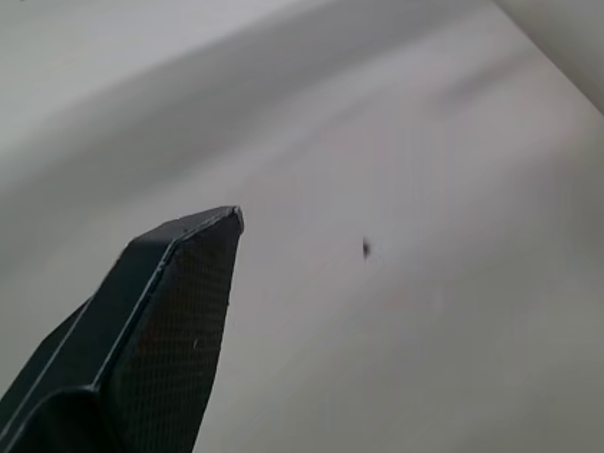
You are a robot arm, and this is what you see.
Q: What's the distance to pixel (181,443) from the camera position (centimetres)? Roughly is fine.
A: 8 centimetres
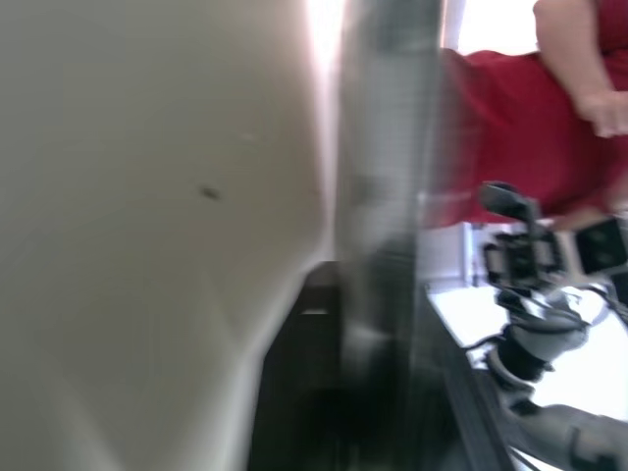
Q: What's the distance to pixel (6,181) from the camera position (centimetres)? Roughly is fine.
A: 10 centimetres
